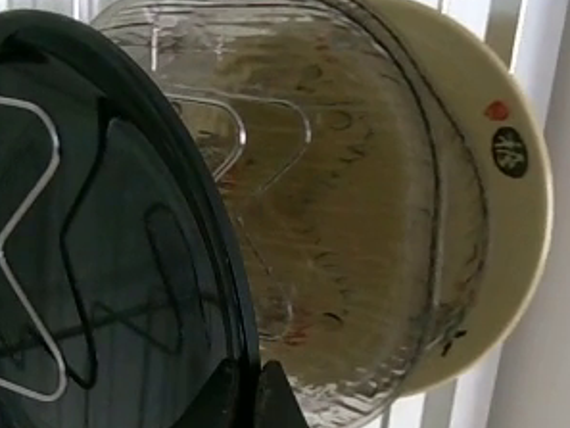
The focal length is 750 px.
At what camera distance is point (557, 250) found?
22.01 inches

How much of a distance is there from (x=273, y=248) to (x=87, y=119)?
124mm

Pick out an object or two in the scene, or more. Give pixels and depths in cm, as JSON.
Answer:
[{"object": "translucent plate", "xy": [321, 206], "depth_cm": 26.8}, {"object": "glossy black plate", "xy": [71, 263], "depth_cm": 17.5}, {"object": "tan-yellow plate", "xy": [509, 206], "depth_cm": 25.9}]

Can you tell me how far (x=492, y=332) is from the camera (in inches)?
10.34

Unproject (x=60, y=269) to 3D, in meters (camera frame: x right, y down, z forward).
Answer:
(-0.053, 0.013, 0.178)

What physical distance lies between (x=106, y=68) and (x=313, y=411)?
0.165m

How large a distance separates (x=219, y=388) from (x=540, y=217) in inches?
6.41

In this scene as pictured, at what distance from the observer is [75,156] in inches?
6.63

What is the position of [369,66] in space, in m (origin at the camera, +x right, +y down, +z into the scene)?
(0.027, -0.048, 0.251)

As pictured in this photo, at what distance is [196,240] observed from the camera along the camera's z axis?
152 millimetres

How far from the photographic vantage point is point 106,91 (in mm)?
159

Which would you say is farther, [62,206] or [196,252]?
[62,206]

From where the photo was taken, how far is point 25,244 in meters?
0.184

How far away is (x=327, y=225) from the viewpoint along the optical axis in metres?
0.270

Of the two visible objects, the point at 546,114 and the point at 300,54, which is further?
the point at 546,114

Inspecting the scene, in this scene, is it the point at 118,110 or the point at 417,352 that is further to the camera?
the point at 417,352

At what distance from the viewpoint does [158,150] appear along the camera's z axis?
154mm

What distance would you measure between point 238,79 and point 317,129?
0.031m
